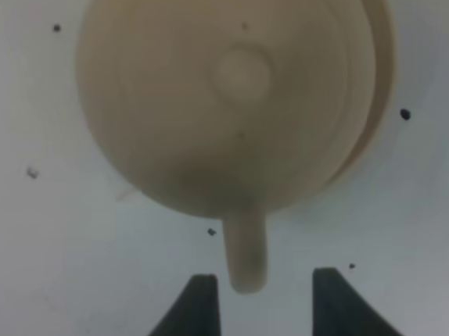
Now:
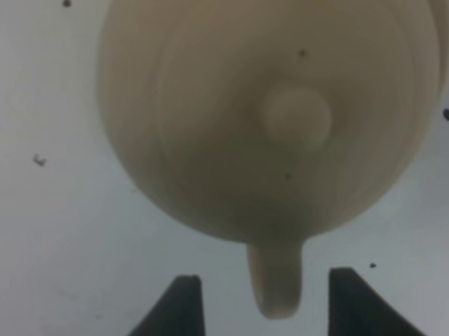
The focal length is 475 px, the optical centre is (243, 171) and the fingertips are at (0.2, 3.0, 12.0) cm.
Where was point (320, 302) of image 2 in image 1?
[306, 306]
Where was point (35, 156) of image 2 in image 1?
[28, 168]
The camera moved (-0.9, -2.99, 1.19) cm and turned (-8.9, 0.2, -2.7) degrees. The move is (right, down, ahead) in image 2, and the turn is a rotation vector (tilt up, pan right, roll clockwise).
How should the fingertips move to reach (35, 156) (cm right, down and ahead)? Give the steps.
Match in image 1: (28, 168)
Lens distortion: small
Corrected for the turn = (28, 168) rotated by (8.9, -0.2, 2.7) degrees = (25, 83)
Shift in y = 83 - 156 = -73 px
Pixels from centre = 83 - 171 = -88 px
Depth = (focal length · move down - pixels from centre · move ahead) / shift = (475 · (-2.99) - (-88) · 1.19) / (-73) = (-1420.25 - (-104.72)) / (-73) = -1315.53 / (-73) = 18.0 cm
Right of the camera = (x - centre x) · depth / focal length = (35 - 243) · 18.0 / 475 = -7.9 cm
Down from the camera = (y - centre y) · depth / focal length = (156 - 171) · 18.0 / 475 = -0.6 cm
From the fingertips = (right, down, depth) - fingertips = (-7.9, -0.6, 18.0) - (0.2, 3.0, 12.0) = (-8.1, -3.6, 6.0) cm
Would closing now pinch that exact spot? no
